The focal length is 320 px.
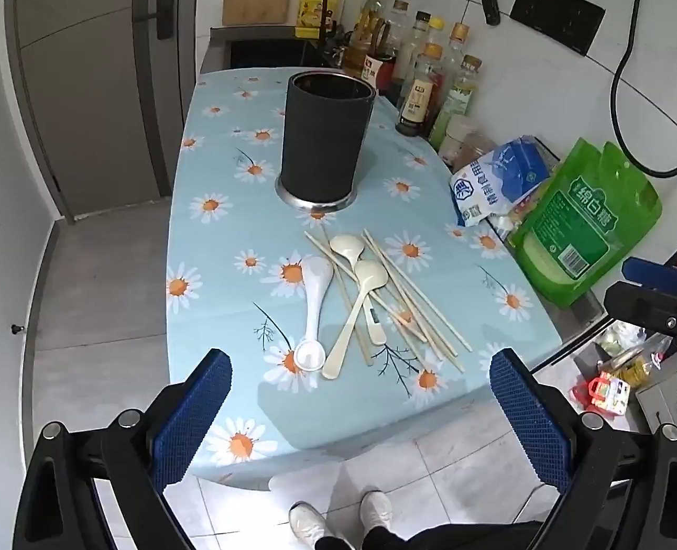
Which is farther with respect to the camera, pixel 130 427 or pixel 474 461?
pixel 474 461

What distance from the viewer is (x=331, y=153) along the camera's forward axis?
36.9 cm

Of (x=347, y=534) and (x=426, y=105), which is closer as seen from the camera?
(x=426, y=105)

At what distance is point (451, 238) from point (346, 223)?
155 mm

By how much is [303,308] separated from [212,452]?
0.178 meters

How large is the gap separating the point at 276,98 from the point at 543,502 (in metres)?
1.725

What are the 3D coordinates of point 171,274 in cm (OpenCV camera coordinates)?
(-19.6, 0.1, 34.3)

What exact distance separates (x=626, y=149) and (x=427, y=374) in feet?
1.143

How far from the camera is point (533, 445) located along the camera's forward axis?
0.072 metres

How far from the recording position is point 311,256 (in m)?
0.388

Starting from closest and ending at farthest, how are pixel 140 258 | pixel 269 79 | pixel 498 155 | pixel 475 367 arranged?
pixel 475 367 → pixel 498 155 → pixel 269 79 → pixel 140 258

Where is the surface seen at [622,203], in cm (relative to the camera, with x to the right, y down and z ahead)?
(34.8, -8.5, 27.6)

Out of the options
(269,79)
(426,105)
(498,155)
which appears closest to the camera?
(498,155)

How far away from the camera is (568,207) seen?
34.7cm

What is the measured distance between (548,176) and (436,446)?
1.057m

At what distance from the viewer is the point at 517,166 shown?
412mm

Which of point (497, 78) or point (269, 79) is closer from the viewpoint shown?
point (497, 78)

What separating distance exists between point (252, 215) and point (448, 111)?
408 millimetres

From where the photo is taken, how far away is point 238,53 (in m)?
0.993

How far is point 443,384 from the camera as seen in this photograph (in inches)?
12.27

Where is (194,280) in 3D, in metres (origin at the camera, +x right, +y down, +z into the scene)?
(-0.165, 0.007, 0.344)

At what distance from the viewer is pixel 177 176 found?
441 mm

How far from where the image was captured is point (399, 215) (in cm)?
45.7
